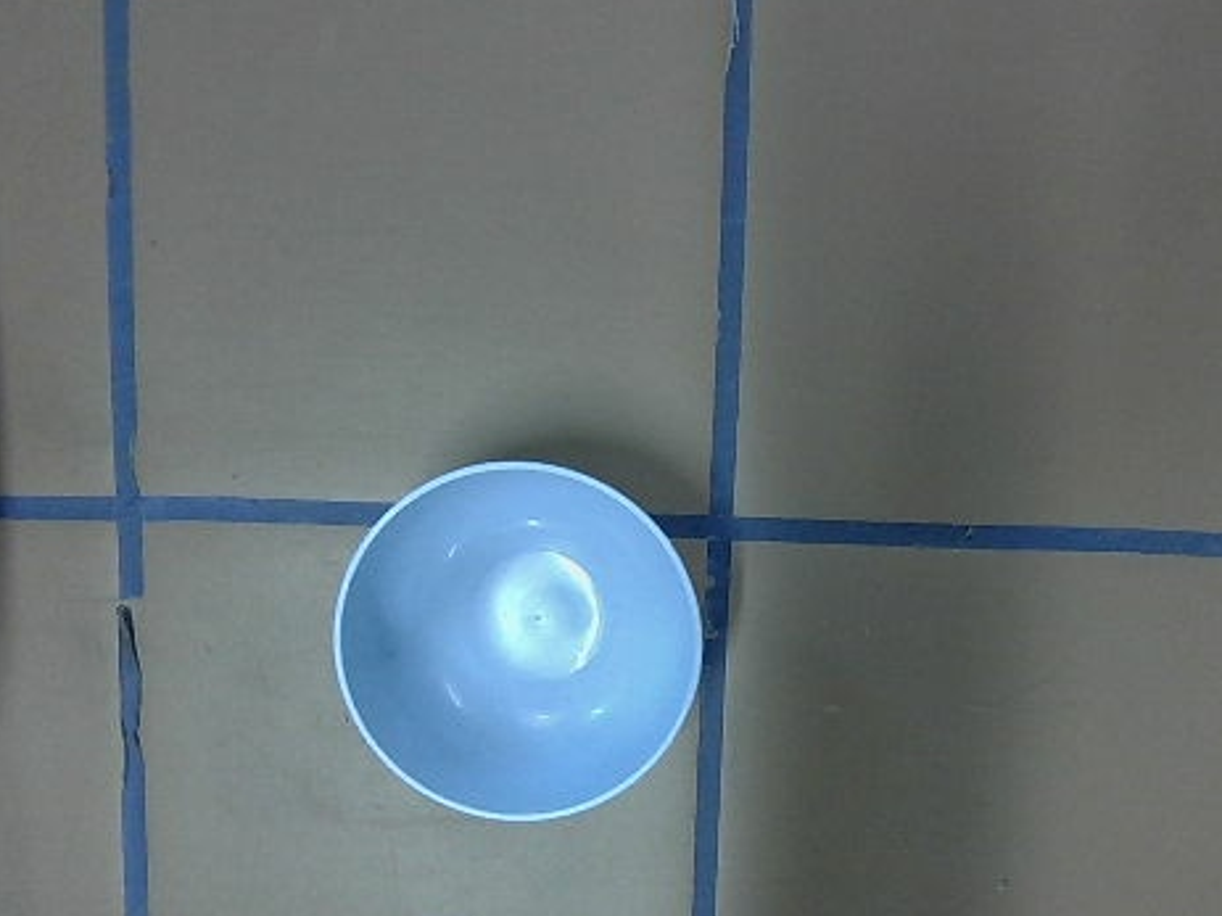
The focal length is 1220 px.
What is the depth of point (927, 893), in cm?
52.1
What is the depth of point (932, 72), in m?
0.47
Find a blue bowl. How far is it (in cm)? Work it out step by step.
Position in the image: (518, 629)
Opposite edges: (336, 641), (700, 641)
Apparent size = 700 - 336 = 364 px
Physical size ~ 13.5 cm
Distance = focal length * physical size / apparent size = 1220 * 13.5 / 364 = 45.2 cm
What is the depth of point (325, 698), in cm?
51.1
